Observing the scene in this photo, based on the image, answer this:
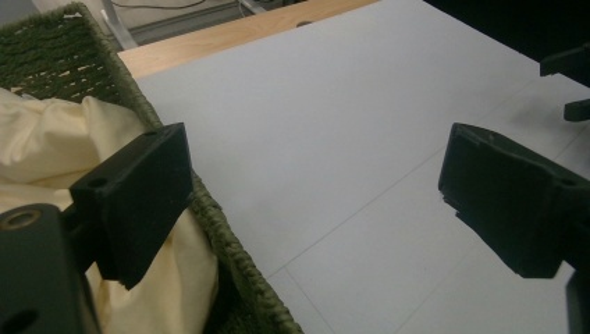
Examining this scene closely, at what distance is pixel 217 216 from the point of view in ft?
0.47

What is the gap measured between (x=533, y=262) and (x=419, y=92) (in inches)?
15.27

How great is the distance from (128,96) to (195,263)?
140 mm

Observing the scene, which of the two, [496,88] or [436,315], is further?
[496,88]

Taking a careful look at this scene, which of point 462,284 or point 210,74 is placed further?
point 210,74

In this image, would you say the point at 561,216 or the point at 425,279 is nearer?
the point at 561,216

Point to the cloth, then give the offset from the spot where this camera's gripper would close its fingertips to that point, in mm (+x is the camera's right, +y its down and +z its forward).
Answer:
(56,139), offset (-182, -16, 115)

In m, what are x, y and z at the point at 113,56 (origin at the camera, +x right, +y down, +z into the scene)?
(-0.128, -0.078, 0.210)

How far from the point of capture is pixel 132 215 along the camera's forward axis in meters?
0.07

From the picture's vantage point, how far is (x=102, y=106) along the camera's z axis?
0.24 metres

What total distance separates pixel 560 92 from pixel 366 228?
41.6cm

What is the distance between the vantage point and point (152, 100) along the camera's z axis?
353 mm

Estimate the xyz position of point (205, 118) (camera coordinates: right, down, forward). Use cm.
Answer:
(-10.2, -5.5, 34.3)

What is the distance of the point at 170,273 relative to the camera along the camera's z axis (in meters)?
0.19

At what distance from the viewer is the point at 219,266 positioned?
203 millimetres

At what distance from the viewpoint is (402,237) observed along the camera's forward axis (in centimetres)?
27.9

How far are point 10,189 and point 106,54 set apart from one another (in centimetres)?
13.4

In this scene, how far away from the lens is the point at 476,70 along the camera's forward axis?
0.47 metres
